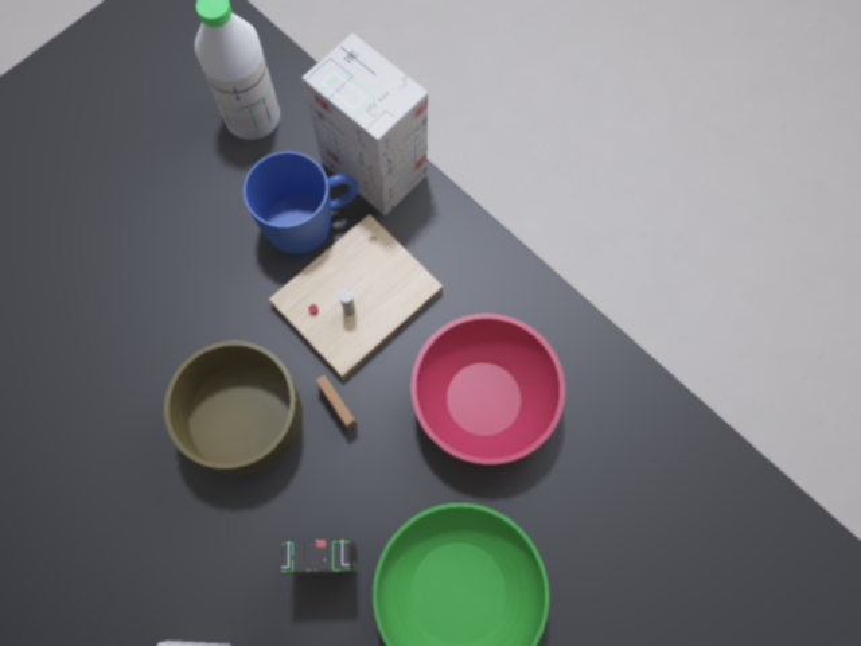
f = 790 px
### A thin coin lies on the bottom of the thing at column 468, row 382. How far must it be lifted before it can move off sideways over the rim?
Approx. 5.4 cm

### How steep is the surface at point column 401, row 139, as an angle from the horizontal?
Approx. 90°

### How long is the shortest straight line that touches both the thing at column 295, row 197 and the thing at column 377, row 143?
Approx. 0.7 cm

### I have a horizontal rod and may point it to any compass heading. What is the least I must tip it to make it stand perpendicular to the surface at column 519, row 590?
Approx. 51°

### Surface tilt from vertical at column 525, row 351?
Approx. 32°

